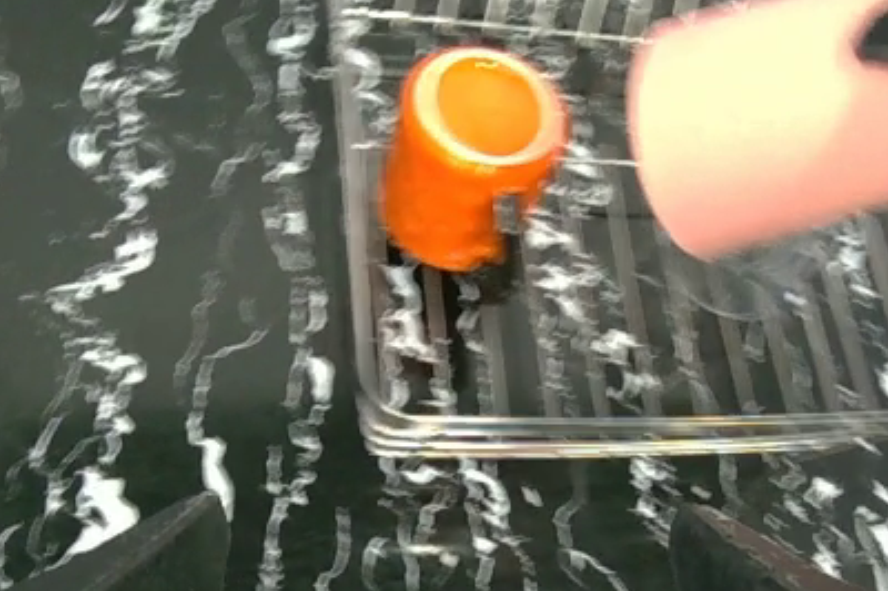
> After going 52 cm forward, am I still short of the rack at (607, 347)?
No.
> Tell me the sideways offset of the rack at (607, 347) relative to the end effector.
Right: 8.9 cm.
